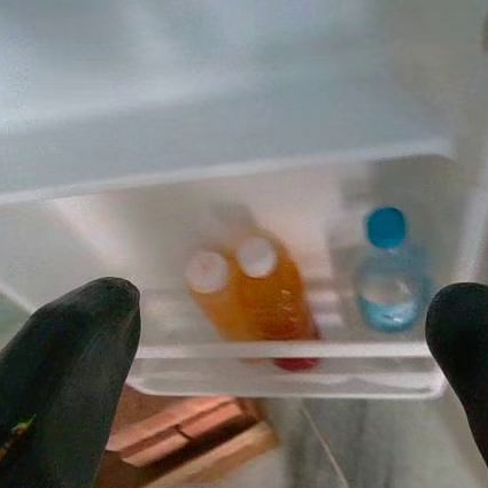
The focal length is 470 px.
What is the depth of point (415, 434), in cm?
73.0
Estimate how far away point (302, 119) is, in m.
0.240
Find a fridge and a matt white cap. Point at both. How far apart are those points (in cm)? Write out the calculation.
Fridge: pixel (76, 142), depth ≈ 28.2 cm
Matt white cap: pixel (257, 253), depth ≈ 39.3 cm
Offset across the image ≈ 12.5 cm
Depth offset = 39.3 - 28.2 = 11.1 cm
Straight-line distance = √(offset across the image² + depth offset²) = √(12.5² + 11.1²) = 16.7 cm
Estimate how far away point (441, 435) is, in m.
0.720
